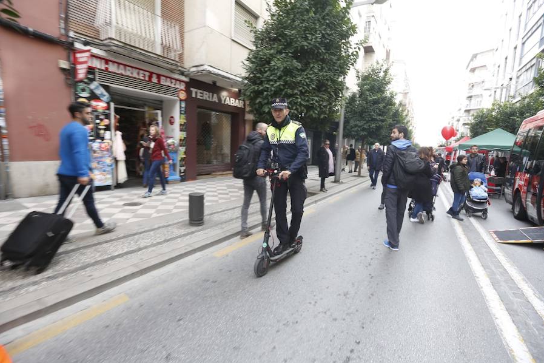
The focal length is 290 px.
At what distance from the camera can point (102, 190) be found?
8192 millimetres

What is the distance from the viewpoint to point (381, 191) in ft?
37.0

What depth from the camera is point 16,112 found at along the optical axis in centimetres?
639

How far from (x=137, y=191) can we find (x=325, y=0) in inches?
292

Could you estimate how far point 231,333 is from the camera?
7.77 feet

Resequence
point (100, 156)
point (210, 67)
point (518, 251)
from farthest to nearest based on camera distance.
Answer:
point (210, 67)
point (100, 156)
point (518, 251)

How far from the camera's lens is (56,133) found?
7.11m

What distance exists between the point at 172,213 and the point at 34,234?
295 cm

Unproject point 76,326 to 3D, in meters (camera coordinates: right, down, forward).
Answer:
(-1.65, 1.22, 2.43)

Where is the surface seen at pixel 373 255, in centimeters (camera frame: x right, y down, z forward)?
(150, 110, 426)

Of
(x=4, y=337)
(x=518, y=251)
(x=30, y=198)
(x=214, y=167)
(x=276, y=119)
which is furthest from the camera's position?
(x=214, y=167)

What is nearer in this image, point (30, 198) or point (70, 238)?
point (70, 238)

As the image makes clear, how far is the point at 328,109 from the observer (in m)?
8.10

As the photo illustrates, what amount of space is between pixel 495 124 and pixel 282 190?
22.5m

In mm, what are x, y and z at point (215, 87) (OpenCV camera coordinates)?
(-2282, -3792, 11650)

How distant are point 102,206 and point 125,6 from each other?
581cm

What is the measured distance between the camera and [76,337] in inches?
90.1

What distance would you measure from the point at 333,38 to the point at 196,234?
20.7 feet

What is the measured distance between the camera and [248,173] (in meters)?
4.73

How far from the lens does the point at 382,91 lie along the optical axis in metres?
16.0

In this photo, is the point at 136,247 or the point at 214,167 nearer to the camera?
the point at 136,247

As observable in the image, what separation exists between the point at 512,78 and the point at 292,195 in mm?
42374

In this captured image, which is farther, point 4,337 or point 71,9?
point 71,9
